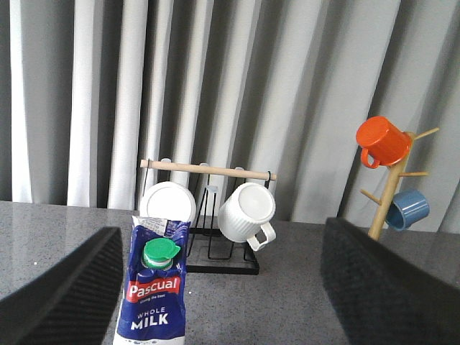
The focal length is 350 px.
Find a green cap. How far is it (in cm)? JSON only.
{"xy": [160, 251], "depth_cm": 34.6}
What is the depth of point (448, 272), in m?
0.759
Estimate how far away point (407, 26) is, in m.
0.789
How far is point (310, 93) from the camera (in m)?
0.822
